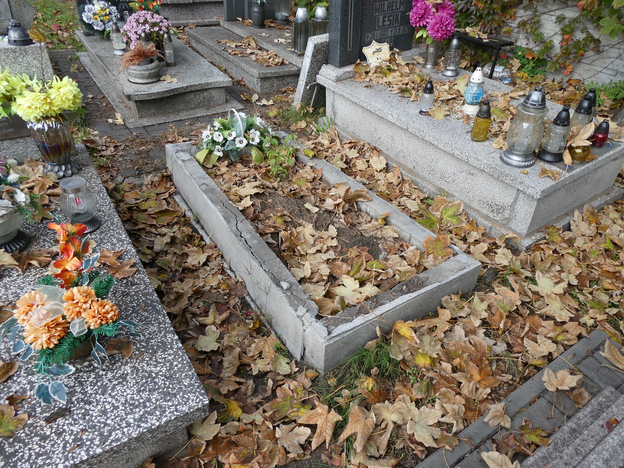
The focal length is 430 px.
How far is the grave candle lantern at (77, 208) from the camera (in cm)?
164.0
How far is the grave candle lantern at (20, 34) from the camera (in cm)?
207.8
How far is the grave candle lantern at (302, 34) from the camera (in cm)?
399.4
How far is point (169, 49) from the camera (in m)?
3.586
